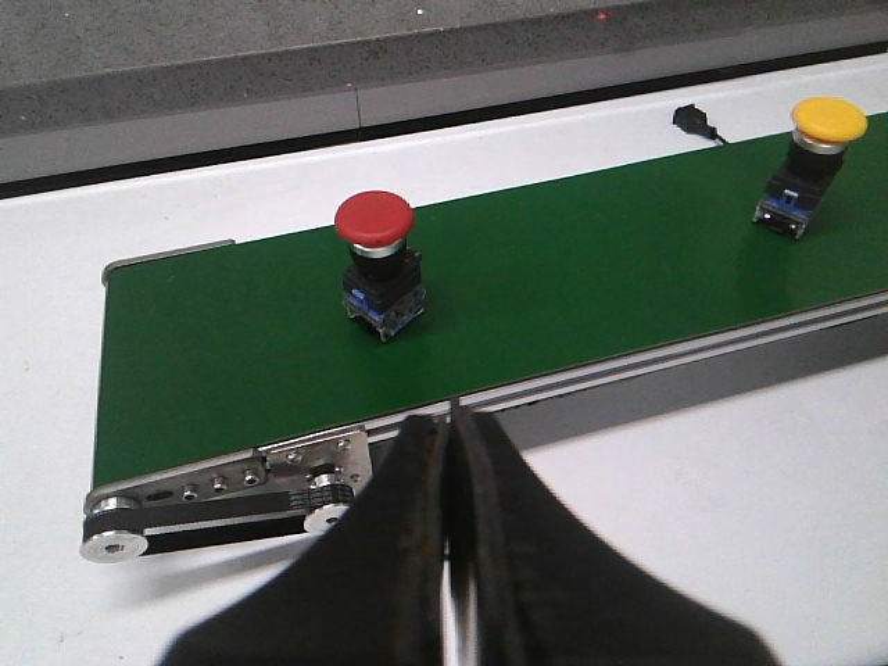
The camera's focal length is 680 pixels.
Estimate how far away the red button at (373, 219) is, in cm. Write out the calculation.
Physical span: about 3.6 cm
Opposite edges: (335, 219), (412, 219)
Apparent span = 412 - 335 = 77 px
Distance from the camera = focal length * physical span / apparent span = 680 * 3.6 / 77 = 31.8 cm
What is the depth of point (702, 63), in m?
0.669
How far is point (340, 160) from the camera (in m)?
0.607
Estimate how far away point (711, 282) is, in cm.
40.0
